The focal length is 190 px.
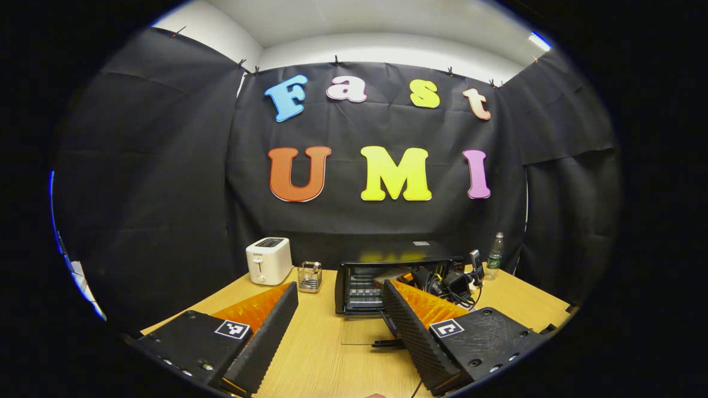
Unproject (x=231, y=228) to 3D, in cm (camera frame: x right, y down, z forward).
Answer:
(-61.9, 17.3, 81.7)

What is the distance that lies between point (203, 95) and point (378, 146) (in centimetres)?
94.9

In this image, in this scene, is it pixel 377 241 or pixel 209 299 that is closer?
pixel 209 299

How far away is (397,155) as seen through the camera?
0.894 m

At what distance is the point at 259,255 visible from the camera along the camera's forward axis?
534mm

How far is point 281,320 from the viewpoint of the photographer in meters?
0.091

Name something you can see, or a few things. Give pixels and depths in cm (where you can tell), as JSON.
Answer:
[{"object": "wooden table", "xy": [327, 352]}, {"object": "white toaster", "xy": [268, 260], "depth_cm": 54.1}, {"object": "small glass holder", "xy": [310, 275]}, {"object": "plastic bottle", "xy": [495, 256], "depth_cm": 54.2}, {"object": "black electric oven", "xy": [401, 254], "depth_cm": 48.4}]

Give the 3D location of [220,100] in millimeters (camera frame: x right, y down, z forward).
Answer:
(-684, -593, 682)

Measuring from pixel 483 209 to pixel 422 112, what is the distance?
67.0 cm

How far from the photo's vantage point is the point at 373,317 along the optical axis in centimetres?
42.4

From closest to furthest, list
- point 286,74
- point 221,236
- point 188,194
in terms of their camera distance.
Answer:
1. point 188,194
2. point 221,236
3. point 286,74

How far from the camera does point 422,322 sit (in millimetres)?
78

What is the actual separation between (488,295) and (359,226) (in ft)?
2.069

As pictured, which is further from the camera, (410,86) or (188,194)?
(410,86)

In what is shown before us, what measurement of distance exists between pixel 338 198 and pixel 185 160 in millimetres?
724

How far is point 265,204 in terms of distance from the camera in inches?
32.69

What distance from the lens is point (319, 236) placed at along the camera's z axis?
816 mm

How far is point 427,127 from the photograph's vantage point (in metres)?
0.895
